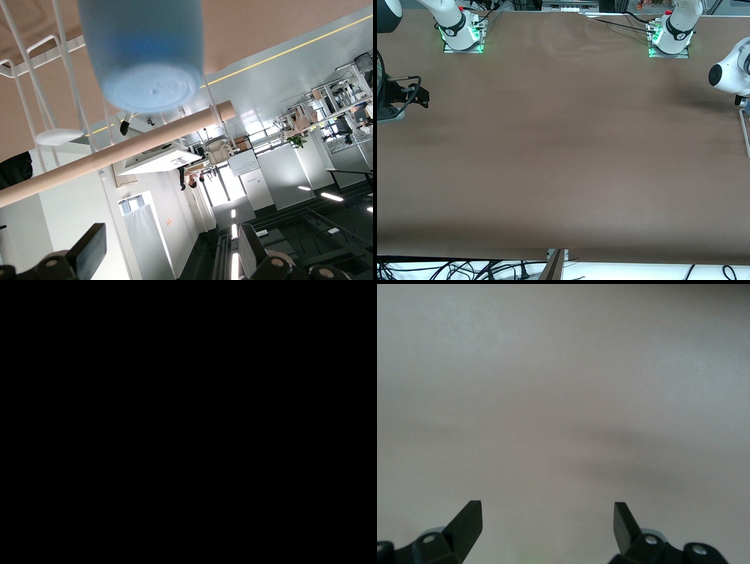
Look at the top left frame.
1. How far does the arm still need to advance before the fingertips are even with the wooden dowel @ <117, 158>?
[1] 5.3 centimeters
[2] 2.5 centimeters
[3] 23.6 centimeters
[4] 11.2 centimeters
2
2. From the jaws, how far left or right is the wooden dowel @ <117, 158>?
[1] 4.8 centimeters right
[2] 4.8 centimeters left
2
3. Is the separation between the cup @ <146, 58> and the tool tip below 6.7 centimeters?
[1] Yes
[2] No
2
